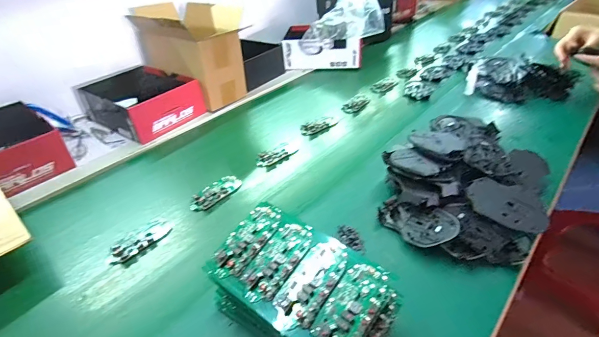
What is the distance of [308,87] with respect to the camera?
46.49 inches

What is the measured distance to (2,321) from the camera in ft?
1.668

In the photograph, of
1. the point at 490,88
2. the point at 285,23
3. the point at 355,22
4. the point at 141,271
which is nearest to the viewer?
the point at 141,271

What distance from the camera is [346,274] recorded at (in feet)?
1.208

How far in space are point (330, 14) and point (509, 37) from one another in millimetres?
696

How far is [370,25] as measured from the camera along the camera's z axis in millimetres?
996

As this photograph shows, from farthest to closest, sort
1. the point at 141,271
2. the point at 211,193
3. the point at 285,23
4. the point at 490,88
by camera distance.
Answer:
the point at 285,23
the point at 490,88
the point at 211,193
the point at 141,271

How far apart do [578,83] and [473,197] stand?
0.647 m

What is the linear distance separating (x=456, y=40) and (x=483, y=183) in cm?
91.5

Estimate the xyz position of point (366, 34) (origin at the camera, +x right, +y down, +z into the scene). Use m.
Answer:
(0.197, -0.392, 1.013)

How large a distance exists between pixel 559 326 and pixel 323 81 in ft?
3.619

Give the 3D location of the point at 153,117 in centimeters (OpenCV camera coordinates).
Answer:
(-32.9, -11.5, 77.7)

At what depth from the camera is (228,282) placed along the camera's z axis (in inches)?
15.15

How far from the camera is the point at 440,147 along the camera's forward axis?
616 millimetres

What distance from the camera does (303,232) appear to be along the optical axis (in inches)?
16.16

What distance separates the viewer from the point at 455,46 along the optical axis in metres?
1.222

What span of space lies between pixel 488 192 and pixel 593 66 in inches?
19.80

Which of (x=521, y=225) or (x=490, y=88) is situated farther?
(x=490, y=88)

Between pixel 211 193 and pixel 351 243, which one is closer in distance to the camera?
pixel 351 243

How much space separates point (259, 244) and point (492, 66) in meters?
0.862

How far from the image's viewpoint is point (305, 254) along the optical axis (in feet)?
1.283

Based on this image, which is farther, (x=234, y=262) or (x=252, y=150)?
(x=252, y=150)

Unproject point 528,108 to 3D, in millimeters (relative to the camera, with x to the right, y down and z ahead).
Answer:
(561, -147, 846)
